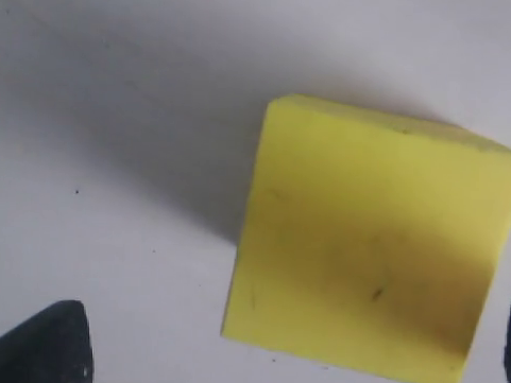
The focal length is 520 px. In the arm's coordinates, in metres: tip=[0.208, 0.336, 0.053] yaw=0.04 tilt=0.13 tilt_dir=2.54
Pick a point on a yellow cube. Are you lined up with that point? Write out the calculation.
Yellow cube: pixel (377, 221)
Spot straight below the gripper: (301, 322)
Error right in the picture: about 0.017 m
Error up in the picture: about 0.025 m
Picture right, in the arm's axes = (cos(yaw), sin(yaw)) = (cos(0.04), sin(0.04)) = (0.999, 0.040)
Picture up, in the arm's axes = (-sin(yaw), cos(yaw)) = (-0.040, 0.999)
Move = error right * picture right + error up * picture up = 0.017 * (0.999, 0.040) + 0.025 * (-0.040, 0.999) = (0.016, 0.026) m
New position = tip + move = (0.208, 0.336) + (0.016, 0.026) = (0.224, 0.362) m
Distance to move = sqrt(0.016^2 + 0.026^2) = 0.031 m
Lined up (within 0.02 m)? 0.031 >= 0.02, so no
